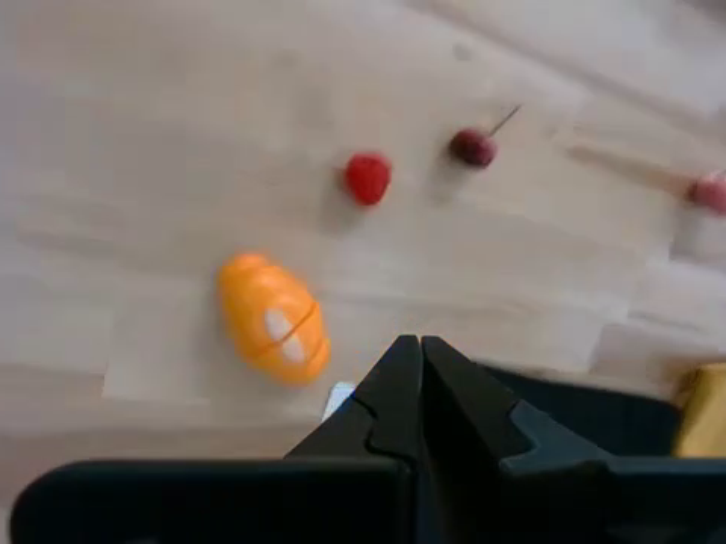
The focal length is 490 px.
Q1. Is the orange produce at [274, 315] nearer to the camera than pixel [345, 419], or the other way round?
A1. Pixel [345, 419]

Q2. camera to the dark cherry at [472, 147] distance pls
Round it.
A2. 26 cm

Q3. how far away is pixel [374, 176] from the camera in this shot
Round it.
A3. 24 cm

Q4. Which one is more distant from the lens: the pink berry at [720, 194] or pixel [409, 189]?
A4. The pink berry at [720, 194]

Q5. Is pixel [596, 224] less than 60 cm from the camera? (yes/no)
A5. Yes

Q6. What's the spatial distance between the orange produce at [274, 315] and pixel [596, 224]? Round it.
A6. 23 cm

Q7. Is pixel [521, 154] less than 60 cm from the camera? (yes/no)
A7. Yes

